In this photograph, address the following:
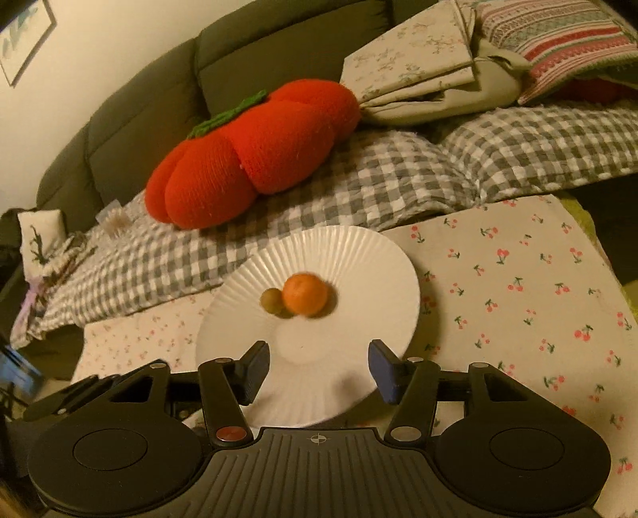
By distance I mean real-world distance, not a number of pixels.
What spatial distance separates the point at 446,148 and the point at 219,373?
1.485 ft

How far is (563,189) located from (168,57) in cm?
110.2

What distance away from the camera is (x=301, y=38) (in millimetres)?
586

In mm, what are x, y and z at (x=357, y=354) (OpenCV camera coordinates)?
(29, 61, 224)

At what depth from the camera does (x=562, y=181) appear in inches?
10.00

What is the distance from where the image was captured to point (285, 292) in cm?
27.9

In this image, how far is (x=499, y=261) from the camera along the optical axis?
0.788ft

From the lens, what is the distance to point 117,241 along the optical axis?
1.796 feet

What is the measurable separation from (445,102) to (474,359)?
364mm

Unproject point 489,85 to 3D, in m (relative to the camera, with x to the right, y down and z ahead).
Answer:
(0.245, -0.277, 0.314)

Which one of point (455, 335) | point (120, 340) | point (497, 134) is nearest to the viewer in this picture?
point (455, 335)

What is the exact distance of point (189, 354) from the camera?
31.9 centimetres

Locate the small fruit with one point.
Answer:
(272, 299)

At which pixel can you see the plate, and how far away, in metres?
[359, 255], 0.281 metres

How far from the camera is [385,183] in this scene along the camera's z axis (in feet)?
1.084

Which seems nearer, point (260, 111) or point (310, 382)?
point (310, 382)

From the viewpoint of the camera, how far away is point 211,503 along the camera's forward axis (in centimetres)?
3.6

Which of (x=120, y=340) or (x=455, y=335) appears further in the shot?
(x=120, y=340)

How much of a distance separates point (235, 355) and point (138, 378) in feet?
0.655
